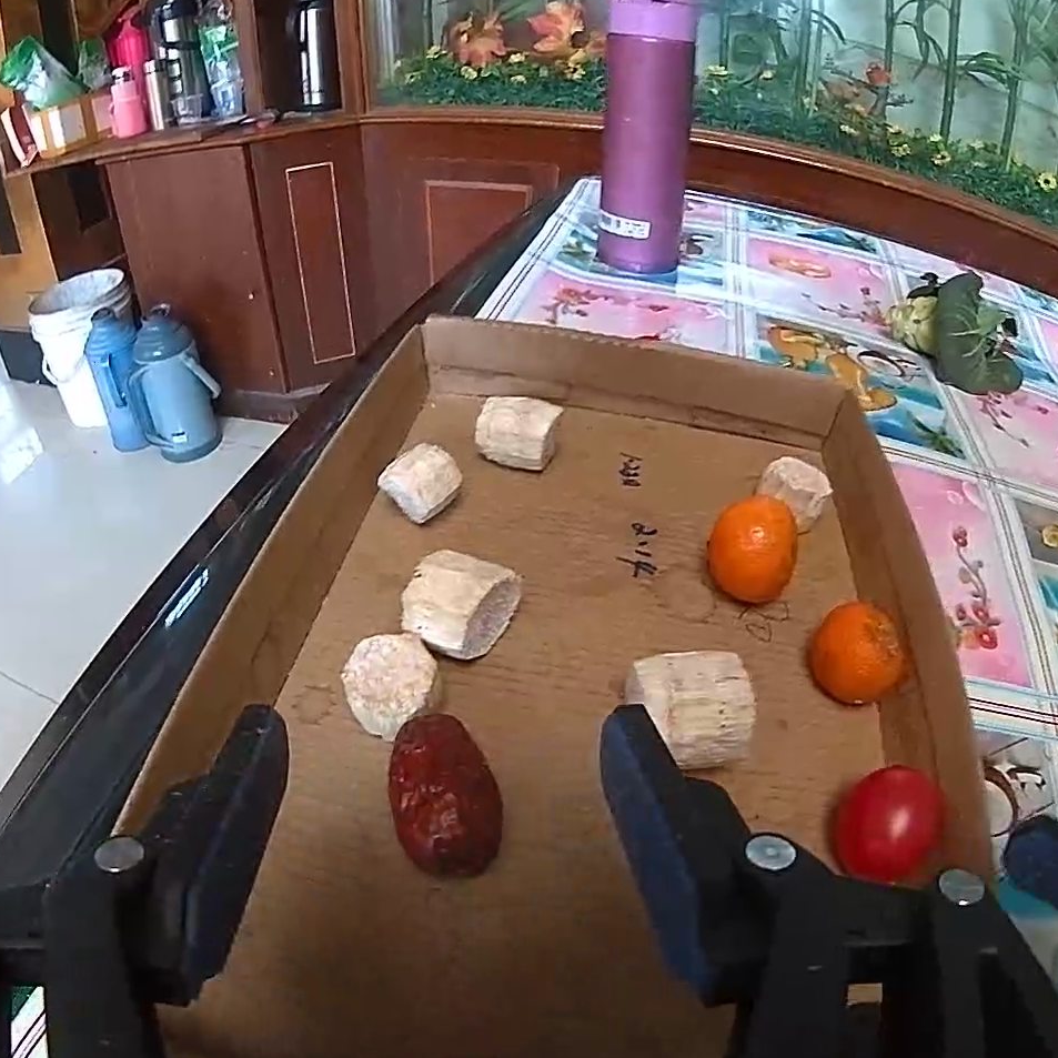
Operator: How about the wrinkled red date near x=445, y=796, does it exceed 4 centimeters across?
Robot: nope
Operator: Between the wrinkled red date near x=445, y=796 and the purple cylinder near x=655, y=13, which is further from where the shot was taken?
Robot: the purple cylinder
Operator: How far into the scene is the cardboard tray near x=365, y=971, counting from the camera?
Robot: 14.1 centimeters
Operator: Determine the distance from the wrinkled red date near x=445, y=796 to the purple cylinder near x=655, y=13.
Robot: 44.9 centimeters
